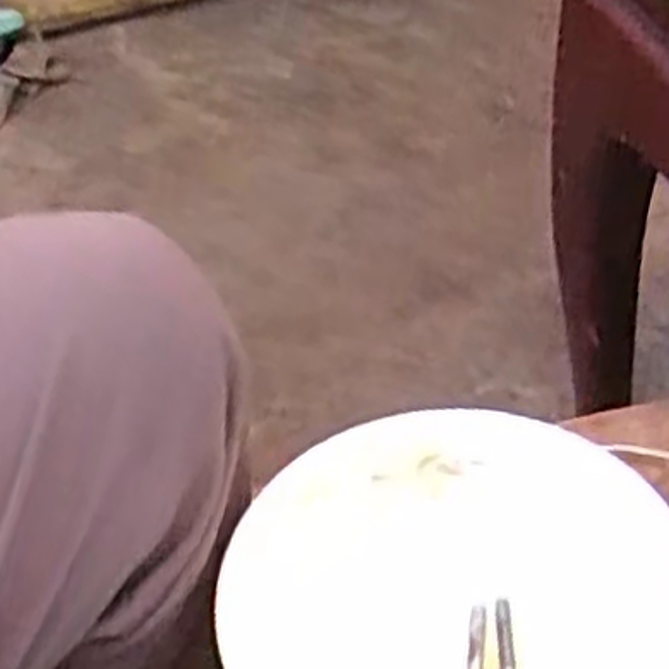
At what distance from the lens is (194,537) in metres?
0.453

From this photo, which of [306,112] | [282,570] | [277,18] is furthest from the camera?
[277,18]

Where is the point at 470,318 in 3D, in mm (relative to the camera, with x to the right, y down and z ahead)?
(122, -14, 1039)

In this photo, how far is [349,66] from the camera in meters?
1.496

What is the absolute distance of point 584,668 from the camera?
0.441 metres

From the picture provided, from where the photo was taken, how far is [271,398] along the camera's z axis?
103.2 centimetres

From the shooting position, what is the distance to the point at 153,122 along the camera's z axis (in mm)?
1394

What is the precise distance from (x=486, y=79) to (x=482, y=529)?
42.35 inches

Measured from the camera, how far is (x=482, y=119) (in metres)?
1.437

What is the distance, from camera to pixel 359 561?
495mm

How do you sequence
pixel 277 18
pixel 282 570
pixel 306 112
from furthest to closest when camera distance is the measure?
1. pixel 277 18
2. pixel 306 112
3. pixel 282 570

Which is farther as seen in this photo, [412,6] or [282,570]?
[412,6]

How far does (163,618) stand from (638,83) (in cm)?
33.1

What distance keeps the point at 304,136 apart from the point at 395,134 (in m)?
0.106

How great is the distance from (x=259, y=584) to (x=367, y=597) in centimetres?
4.5

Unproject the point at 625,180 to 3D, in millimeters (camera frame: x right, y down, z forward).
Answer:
(153, -80, 616)

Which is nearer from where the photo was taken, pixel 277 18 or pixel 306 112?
pixel 306 112

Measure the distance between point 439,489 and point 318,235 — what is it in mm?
790

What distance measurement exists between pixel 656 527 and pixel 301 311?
71.7 cm

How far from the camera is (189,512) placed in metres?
0.450

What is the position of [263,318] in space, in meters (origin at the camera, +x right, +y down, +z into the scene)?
(-0.069, -0.015, 1.181)

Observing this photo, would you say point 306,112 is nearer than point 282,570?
No

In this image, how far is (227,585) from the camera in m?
0.474
